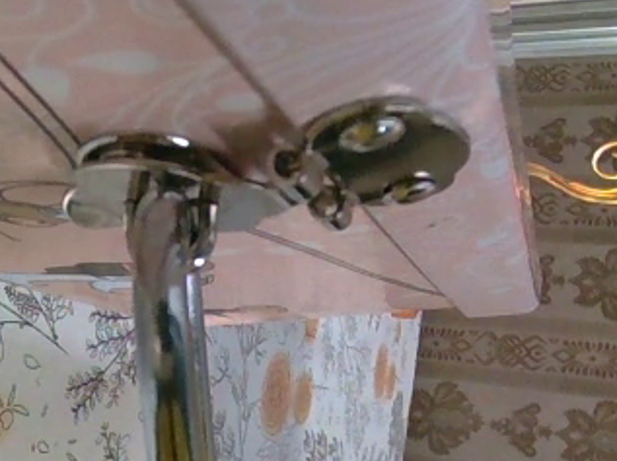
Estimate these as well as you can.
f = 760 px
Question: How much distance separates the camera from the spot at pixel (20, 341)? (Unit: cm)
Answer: roughly 17.5 cm

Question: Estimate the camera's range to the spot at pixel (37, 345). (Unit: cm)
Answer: roughly 18.2 cm

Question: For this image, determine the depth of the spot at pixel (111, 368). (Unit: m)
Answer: roughly 0.214 m

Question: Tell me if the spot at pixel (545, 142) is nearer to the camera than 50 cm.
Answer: no

